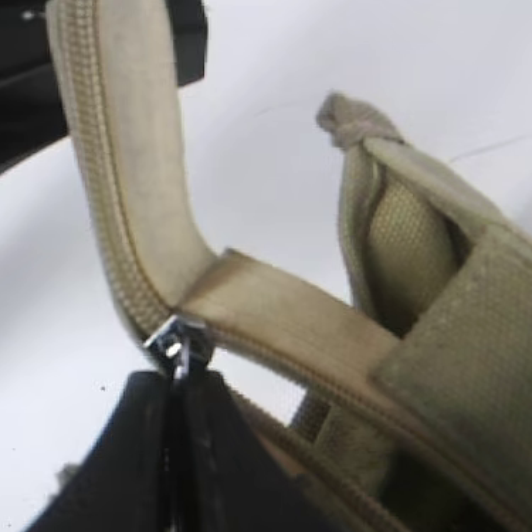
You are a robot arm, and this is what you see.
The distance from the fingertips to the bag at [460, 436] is 49 millimeters.
